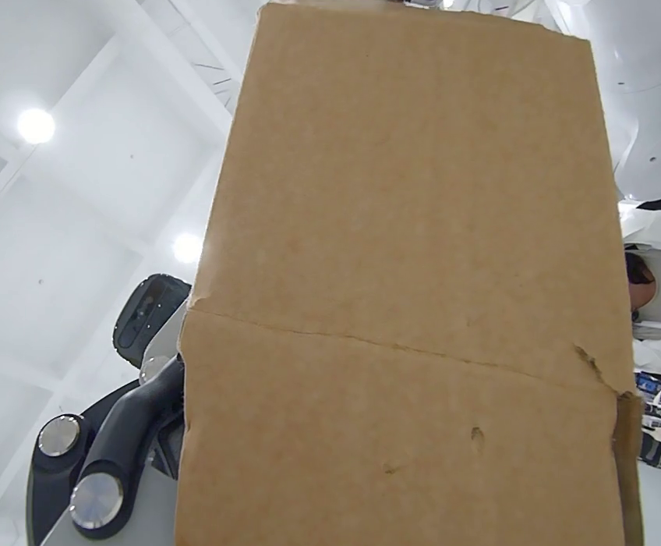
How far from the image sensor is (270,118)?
6.7cm

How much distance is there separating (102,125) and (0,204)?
1080mm

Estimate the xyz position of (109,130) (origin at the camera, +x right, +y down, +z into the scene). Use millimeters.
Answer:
(-1976, -1253, 2915)

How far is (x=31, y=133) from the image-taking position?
8.341 feet

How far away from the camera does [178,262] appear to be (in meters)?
3.75

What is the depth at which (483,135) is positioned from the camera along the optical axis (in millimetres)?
71

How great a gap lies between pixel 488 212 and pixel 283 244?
0.03 meters

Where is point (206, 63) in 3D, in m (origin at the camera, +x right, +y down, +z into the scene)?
(-1.186, -1.970, 3.219)

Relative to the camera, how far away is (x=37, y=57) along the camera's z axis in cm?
245.7

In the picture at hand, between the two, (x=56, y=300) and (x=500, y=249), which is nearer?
(x=500, y=249)

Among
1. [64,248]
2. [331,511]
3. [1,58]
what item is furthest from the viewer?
[64,248]

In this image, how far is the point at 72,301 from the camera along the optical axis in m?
3.18

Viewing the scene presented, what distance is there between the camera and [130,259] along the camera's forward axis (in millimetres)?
3424

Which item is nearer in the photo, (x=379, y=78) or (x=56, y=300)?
(x=379, y=78)

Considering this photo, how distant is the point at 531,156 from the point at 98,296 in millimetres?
4022

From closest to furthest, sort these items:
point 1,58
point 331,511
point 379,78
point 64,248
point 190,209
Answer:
point 331,511 → point 379,78 → point 1,58 → point 64,248 → point 190,209

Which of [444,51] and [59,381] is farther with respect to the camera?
[59,381]

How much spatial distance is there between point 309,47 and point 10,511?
520.5 cm

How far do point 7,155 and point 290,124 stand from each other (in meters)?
3.69

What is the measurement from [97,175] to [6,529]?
364.9cm

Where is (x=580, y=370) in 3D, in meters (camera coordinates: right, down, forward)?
(0.036, 0.014, 0.062)

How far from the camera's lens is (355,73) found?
7.3 cm

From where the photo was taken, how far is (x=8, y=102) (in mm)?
2415
